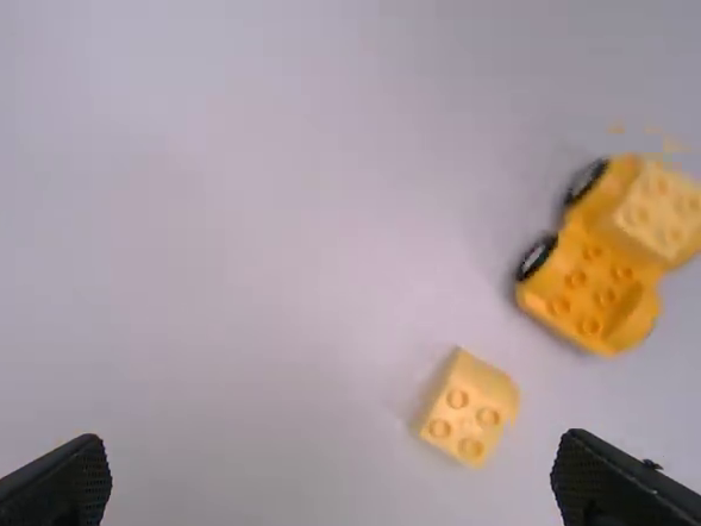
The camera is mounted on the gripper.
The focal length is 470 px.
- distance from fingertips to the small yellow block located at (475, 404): 128 mm
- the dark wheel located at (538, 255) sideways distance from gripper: Right 96 mm
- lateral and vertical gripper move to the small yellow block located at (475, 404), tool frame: Right 63 mm, down 62 mm
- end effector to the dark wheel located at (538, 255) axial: 131 mm
